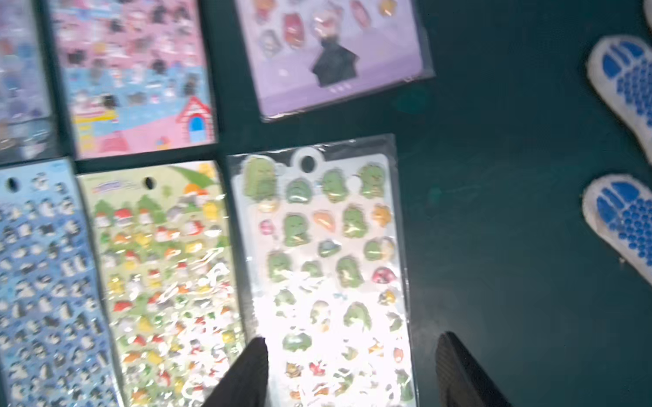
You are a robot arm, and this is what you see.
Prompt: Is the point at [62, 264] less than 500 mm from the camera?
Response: yes

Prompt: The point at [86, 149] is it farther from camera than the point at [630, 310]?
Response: yes

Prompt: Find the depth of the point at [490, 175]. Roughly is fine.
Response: 163 mm

